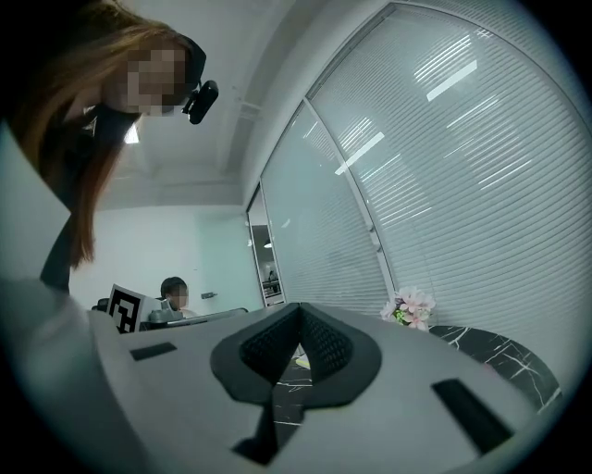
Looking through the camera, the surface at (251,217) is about 250.8 centimeters away.
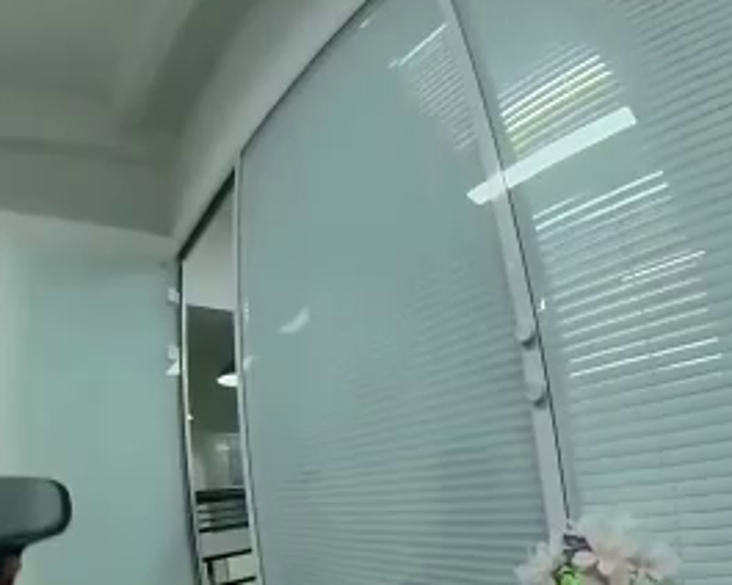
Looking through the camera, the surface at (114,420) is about 189.3 centimeters away.
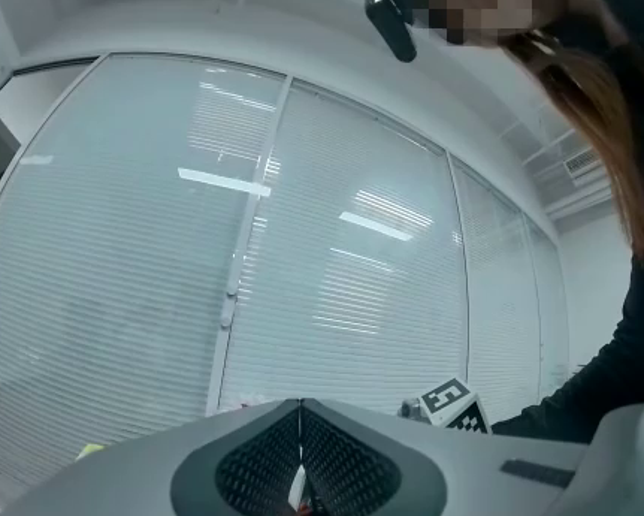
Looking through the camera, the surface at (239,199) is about 77.7 centimeters away.
